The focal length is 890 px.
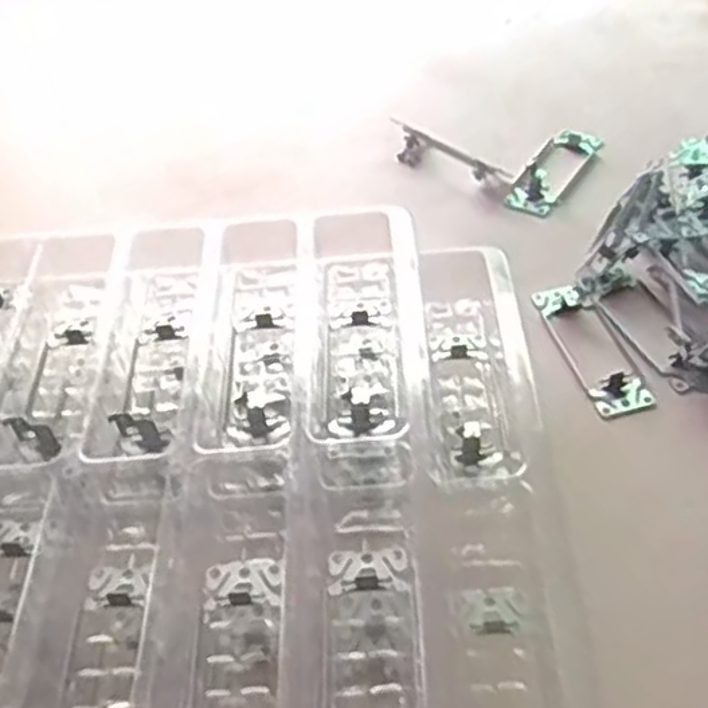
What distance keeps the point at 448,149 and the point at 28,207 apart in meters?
0.34

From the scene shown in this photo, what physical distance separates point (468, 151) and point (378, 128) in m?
0.07

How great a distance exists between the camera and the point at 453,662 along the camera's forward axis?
0.37 metres

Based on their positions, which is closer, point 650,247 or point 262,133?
point 650,247

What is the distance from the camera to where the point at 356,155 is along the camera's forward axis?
2.252 ft

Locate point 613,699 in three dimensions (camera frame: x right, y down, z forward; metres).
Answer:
(0.110, 0.146, 0.379)

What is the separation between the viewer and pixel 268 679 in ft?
1.14

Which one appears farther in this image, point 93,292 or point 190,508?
point 93,292

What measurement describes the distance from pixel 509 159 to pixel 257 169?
19.0cm

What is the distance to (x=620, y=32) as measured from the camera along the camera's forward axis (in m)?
0.80

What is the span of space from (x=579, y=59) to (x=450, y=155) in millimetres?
186

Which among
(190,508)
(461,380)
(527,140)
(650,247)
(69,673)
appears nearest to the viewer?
(69,673)

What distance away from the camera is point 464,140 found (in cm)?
68.8

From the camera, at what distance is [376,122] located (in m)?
0.70

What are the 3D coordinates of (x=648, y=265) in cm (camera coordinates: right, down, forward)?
(18.6, -5.6, 56.5)

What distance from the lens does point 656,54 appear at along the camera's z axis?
0.75 m

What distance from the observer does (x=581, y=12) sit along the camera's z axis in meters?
0.82

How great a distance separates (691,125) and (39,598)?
0.56 meters

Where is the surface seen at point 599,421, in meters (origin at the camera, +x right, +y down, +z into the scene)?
(0.135, 0.037, 0.493)

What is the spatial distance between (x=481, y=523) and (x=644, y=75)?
46.6cm

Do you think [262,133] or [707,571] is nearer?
[707,571]

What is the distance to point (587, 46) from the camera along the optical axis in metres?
0.78

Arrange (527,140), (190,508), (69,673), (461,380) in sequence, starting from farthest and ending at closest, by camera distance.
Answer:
(527,140) > (461,380) > (190,508) > (69,673)
